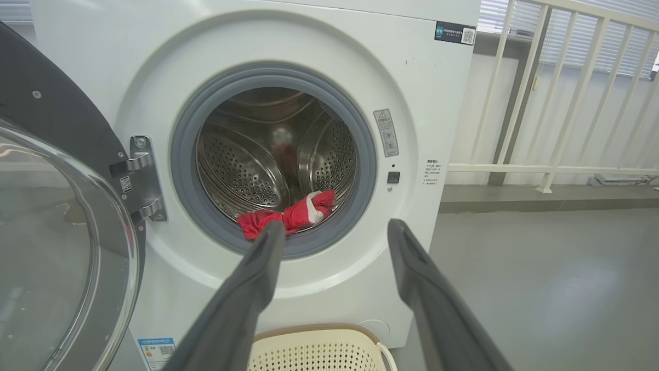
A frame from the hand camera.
Q1. What is the depth value of the spot at (604, 232)? [millimeters] Digits only.
A1. 1282

Q2. Say the depth of the spot at (123, 370). [millimeters] Digits only.
A2. 576

Q3. Estimate the distance between the camera and the spot at (100, 227). [millimeters] Digits only.
A3. 282

Q4. Which object lies further away from the lens, the spot at (91, 61) or the spot at (426, 283)?
A4. spot at (91, 61)

Q5. What depth would a depth sensor at the camera report for the spot at (287, 41)? [millimeters] Digits only.
A5. 387

Q6. What's the depth of the spot at (504, 22) in this frame? [millimeters] Digits only.
A6. 1312

Q7. how far the spot at (604, 232) from the spot at (426, 283)
[millimeters] Digits only.
A7. 1858

